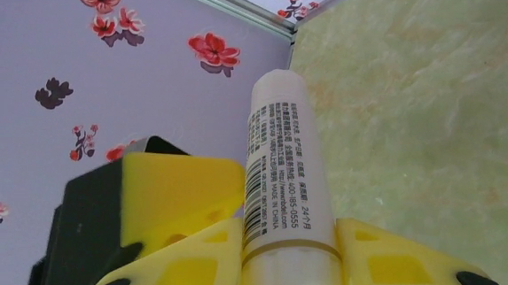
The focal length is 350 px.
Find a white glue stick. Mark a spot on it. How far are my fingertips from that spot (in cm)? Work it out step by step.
Where the fingertips would meet: pixel (292, 237), depth ≈ 9.3 cm
White glue stick: pixel (293, 276), depth ≈ 6.3 cm
Forward = object depth - fingertip depth = 6.3 - 9.3 = -3.0 cm
Right of the fingertips ≈ 0.0 cm
Down from the fingertips ≈ -0.4 cm
Straight-line distance = √(forward² + right² + down²) = √((-3.0)² + 0.0² + (-0.4)²) = 3.0 cm
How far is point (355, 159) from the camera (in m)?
0.470
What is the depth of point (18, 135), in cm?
57.1
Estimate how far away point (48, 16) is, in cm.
61.5
